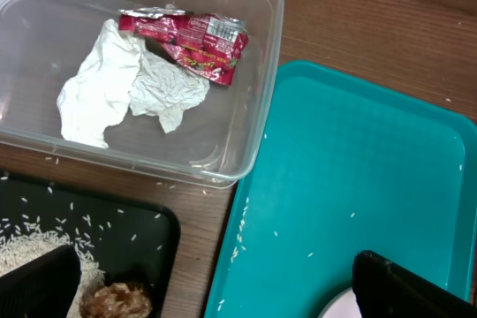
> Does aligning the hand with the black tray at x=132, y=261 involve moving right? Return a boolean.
false
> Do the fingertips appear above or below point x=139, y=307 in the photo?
above
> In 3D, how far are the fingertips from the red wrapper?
10.9 inches
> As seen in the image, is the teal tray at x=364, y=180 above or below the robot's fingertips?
above
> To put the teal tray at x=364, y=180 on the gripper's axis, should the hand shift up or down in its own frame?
down
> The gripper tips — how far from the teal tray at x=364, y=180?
12.4 inches
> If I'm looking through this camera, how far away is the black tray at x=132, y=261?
11.9 inches
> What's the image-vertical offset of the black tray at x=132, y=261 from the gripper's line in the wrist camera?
down by 6.2 inches
